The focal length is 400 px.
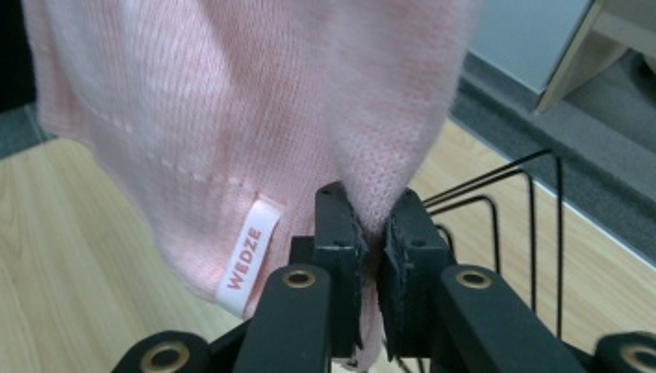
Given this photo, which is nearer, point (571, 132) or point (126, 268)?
point (126, 268)

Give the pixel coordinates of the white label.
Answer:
(249, 255)

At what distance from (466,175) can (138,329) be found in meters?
0.357

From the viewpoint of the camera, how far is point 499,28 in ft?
4.526

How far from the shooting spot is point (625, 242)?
3.560 ft

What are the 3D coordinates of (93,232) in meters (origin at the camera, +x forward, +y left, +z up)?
(0.390, 0.228, -0.045)

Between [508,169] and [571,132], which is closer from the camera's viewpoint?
[508,169]

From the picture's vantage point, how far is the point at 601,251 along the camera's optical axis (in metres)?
0.391

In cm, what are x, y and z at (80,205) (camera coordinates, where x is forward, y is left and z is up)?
(41.0, 25.3, -1.9)

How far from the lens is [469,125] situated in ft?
4.512

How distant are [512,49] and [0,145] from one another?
1720mm

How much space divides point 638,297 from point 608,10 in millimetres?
1099

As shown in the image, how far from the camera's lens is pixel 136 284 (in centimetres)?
35.7

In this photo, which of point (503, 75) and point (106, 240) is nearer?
point (106, 240)

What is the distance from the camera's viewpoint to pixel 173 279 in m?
0.361

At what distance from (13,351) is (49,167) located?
0.202 meters

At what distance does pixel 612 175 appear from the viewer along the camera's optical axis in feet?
4.065

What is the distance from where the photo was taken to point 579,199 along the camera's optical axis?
1180mm
